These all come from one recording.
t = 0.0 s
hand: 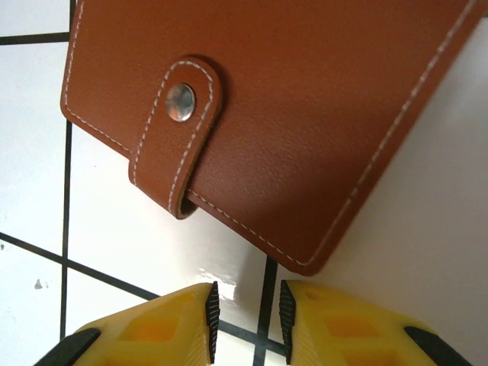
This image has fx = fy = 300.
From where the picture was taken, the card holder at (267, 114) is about 3 inches away.
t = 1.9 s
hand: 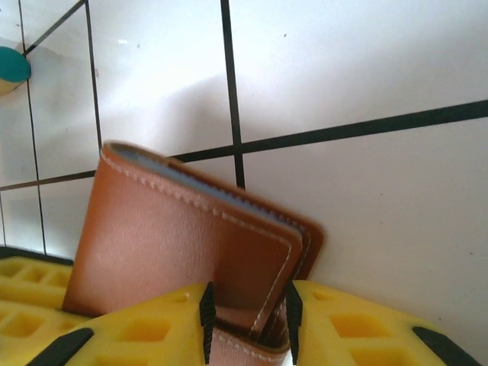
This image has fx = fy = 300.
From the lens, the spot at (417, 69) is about 3 inches away.
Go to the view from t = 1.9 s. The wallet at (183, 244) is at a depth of 4 inches.
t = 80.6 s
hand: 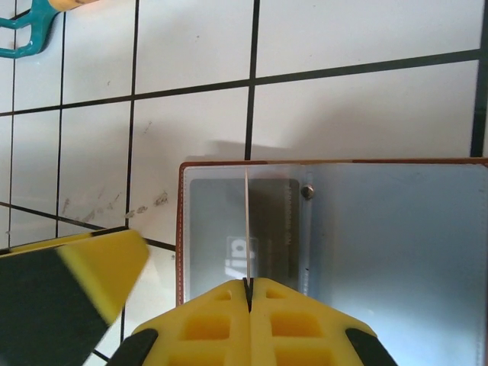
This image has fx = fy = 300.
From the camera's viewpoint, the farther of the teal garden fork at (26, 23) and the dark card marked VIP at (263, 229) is the teal garden fork.
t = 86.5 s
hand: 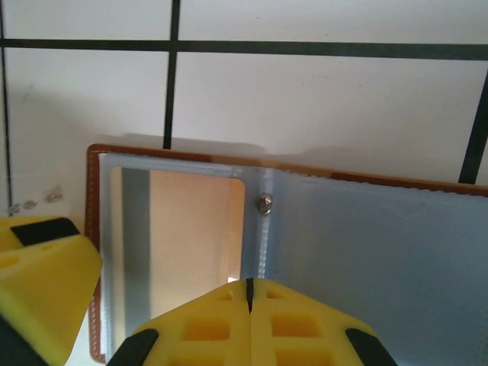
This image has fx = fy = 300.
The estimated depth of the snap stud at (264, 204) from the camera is 4 inches.
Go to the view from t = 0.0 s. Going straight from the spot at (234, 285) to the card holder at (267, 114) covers 2 inches.
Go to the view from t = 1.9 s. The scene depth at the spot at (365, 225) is 3 inches.
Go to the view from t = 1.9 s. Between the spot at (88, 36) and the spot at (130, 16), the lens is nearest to the spot at (130, 16).
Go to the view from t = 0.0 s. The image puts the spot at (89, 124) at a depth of 4 inches.
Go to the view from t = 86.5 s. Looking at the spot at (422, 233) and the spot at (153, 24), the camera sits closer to the spot at (422, 233).
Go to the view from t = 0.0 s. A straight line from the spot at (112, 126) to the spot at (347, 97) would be 3 inches long.
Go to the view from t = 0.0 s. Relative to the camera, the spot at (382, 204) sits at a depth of 3 inches.
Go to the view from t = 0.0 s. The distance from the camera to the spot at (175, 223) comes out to 4 inches.
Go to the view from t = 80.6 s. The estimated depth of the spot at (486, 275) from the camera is 4 inches.
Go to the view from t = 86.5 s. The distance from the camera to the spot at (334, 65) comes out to 4 inches.
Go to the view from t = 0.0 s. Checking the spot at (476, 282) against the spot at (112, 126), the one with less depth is the spot at (476, 282).
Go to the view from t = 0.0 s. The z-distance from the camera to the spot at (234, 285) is 4 inches.
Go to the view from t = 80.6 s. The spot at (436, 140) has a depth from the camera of 5 inches.
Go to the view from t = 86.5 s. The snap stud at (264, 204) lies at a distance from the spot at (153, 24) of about 3 inches.
